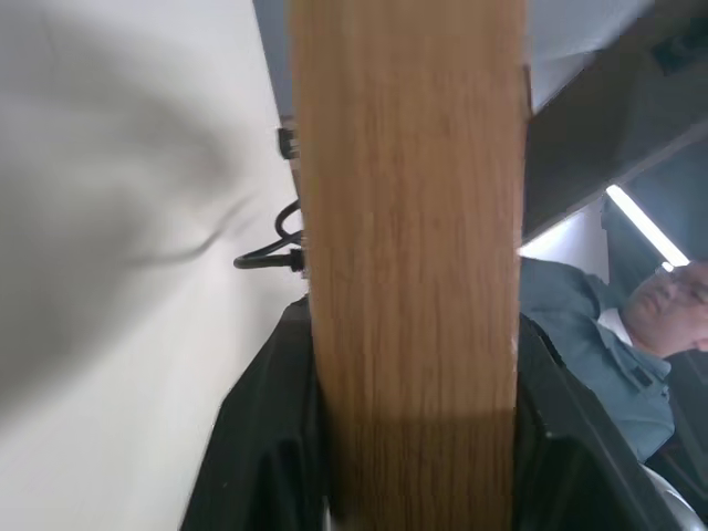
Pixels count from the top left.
**Question:** Ranking the spot at pixel [434, 510] and the person at pixel [664, 321] by distance from the camera, which comes out farther? Tell me briefly.
**Answer:** The person at pixel [664, 321] is farther.

**Question:** Give me the depth of the spot at pixel [250, 388]. Give it in cm. Tell me briefly.
**Answer:** I'd say 6.4 cm.

**Question:** What's the depth to the spot at pixel [292, 378], in cm? Tell me briefly.
**Answer:** Depth: 6.5 cm.

**Question:** What's the 3D distance the person at pixel [664, 321] to the spot at pixel [372, 337], in cm? Tell me briefly.
**Answer:** Looks like 106.0 cm.

**Question:** Check whether the distance from the camera to the spot at pixel [669, 323] exceeds 40 cm. Answer yes or no.
**Answer:** Yes.

**Question:** So how far is the spot at pixel [374, 490] from the spot at pixel [250, 388], in cm? Tell me briefly.
**Answer:** 2.4 cm

**Question:** From where this photo was taken, how far away is the spot at pixel [414, 470], in cm? Tell me briefly.
**Answer:** Around 6.3 cm.

